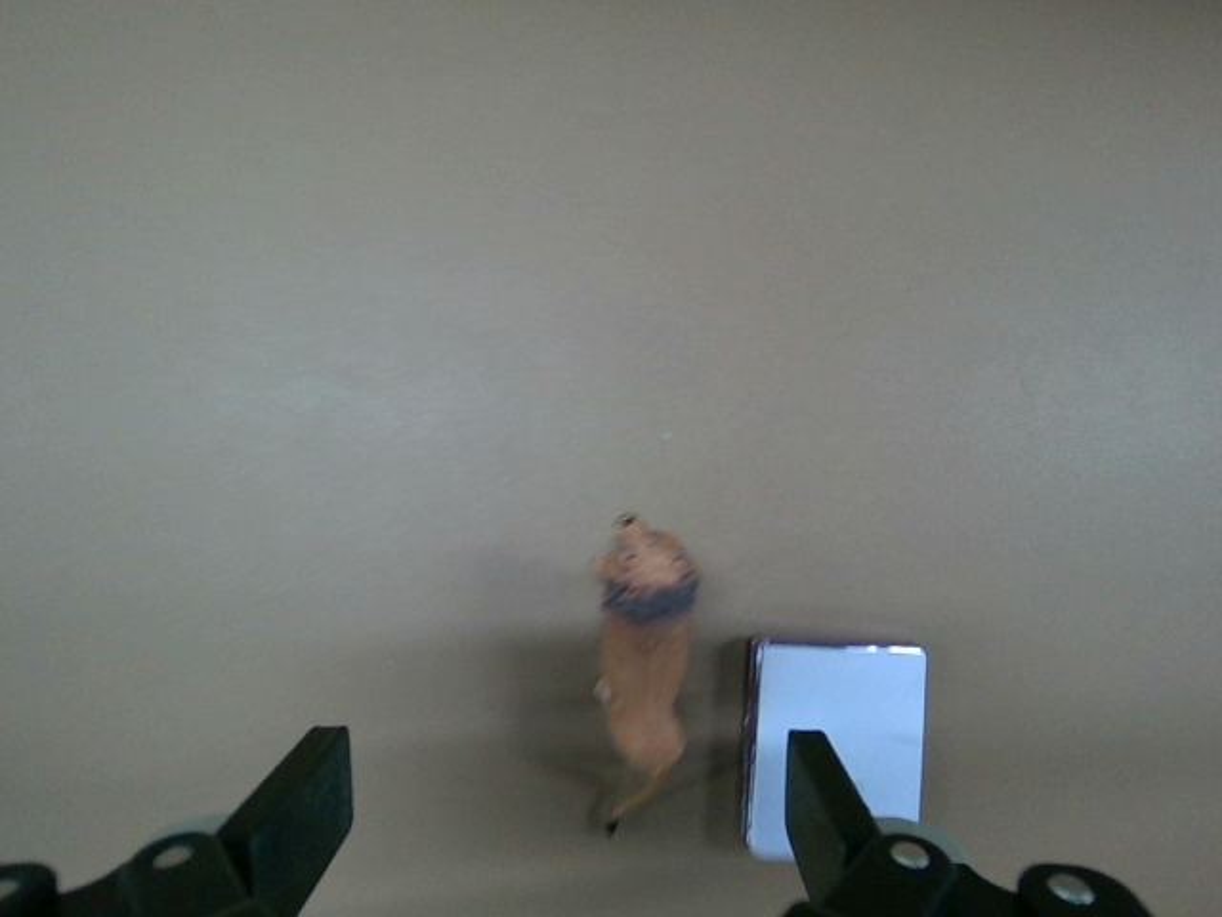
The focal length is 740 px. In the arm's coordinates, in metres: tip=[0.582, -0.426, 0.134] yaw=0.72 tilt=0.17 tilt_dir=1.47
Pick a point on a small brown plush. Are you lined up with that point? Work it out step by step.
Small brown plush: at (652, 577)
Spot straight below the gripper: (549, 627)
Gap right in the image: about 0.038 m
Gap up in the image: about 0.024 m
Image right, in the arm's axes = (cos(yaw), sin(yaw)) = (cos(0.72), sin(0.72)) = (0.752, 0.659)
Image up, in the arm's axes = (-sin(yaw), cos(yaw)) = (-0.659, 0.752)
Move = gap right * image right + gap up * image up = 0.038 * (0.752, 0.659) + 0.024 * (-0.659, 0.752) = (0.013, 0.043) m
Target = tip + move = (0.582, -0.426) + (0.013, 0.043) = (0.595, -0.383) m
Distance to move = sqrt(0.013^2 + 0.043^2) = 0.045 m
Lined up (within 0.02 m)? 0.045 >= 0.02, so no
